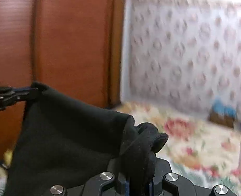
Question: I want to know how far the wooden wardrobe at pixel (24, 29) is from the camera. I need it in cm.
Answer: ~79.7 centimeters

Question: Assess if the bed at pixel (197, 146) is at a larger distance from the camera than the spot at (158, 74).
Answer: No

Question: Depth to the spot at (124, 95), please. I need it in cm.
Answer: ~260.7 centimeters

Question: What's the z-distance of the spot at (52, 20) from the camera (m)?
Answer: ~0.916 meters

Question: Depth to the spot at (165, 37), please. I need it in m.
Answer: ~1.983 meters

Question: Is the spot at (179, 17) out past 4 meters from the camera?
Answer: No

